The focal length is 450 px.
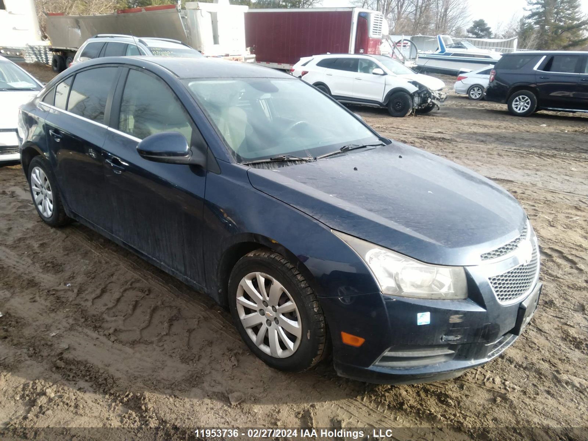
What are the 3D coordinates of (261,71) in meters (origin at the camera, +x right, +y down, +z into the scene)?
(-0.28, -1.27, 3.79)

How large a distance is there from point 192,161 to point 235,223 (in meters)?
0.53

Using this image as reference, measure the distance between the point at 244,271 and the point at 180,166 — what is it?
86cm

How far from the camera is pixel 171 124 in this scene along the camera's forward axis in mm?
3088

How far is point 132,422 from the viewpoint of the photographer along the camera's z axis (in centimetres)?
235

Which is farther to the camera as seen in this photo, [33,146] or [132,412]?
[33,146]

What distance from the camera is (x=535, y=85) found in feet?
42.3

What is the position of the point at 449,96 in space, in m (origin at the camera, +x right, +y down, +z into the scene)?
(6.58, -5.27, 18.86)

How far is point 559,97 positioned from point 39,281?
535 inches

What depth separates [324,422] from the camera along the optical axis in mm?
2396

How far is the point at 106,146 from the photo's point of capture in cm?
346

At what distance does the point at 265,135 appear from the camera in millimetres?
3100

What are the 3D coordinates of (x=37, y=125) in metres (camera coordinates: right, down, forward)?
(-2.51, -0.93, 4.36)

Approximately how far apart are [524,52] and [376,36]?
22.3ft

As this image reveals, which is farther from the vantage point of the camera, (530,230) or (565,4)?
(565,4)

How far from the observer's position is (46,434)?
2262mm

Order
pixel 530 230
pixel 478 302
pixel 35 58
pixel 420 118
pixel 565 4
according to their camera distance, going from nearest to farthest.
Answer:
pixel 478 302
pixel 530 230
pixel 420 118
pixel 35 58
pixel 565 4

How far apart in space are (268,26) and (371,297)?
20378 mm

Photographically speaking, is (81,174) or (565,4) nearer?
(81,174)

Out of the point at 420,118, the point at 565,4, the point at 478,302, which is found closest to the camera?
the point at 478,302

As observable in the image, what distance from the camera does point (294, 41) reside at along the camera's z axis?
19719mm

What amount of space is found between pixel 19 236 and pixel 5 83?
406cm

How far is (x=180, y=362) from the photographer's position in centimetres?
282
